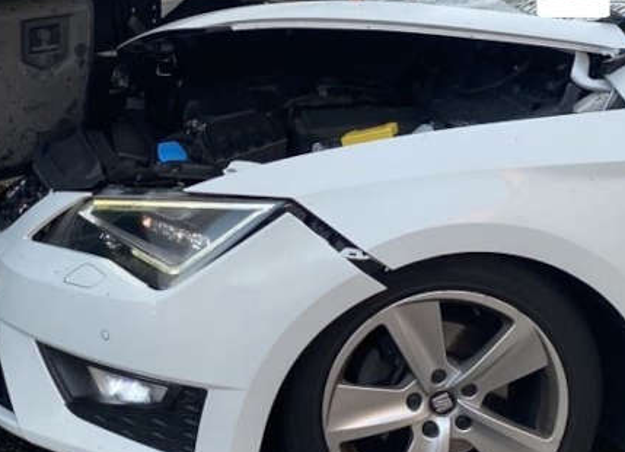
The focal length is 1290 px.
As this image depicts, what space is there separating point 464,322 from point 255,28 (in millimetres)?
1105

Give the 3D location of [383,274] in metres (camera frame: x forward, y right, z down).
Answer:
(3.07, 0.17, 0.11)

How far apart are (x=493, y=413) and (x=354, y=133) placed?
2.84 ft

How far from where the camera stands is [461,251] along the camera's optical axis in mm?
3082

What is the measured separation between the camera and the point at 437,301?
124 inches

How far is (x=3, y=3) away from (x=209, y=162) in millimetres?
927

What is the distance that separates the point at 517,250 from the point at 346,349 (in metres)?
0.47

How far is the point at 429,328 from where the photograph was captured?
319cm

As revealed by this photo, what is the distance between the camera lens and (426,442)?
3.26 metres

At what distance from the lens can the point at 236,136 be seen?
380cm

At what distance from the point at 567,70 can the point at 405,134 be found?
1.70ft

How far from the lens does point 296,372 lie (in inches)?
124

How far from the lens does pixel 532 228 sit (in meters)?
3.10

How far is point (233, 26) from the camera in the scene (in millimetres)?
3790

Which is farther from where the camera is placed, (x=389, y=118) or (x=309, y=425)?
(x=389, y=118)

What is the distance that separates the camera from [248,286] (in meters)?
3.04

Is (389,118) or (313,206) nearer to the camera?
(313,206)

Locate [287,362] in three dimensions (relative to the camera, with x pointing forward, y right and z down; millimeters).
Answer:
(3075, -59, 322)

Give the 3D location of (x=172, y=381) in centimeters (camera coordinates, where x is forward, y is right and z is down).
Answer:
(308, -33, 37)

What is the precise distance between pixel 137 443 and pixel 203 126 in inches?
42.3

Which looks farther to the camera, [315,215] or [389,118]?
[389,118]
